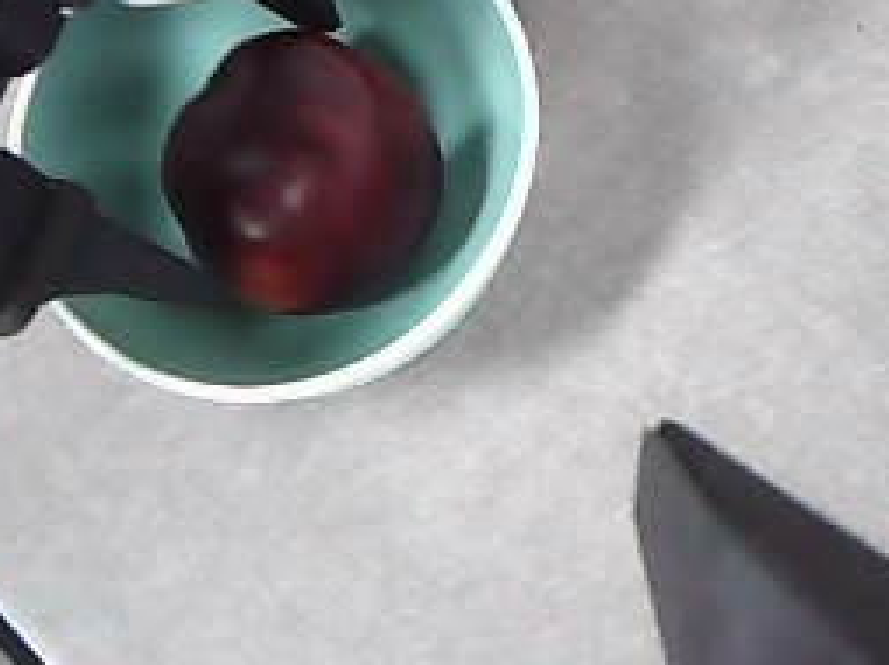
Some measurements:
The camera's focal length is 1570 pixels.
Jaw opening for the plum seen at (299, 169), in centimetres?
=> Around 5.8 centimetres across.
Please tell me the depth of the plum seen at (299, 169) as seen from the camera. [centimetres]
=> Maybe 32.5 centimetres.
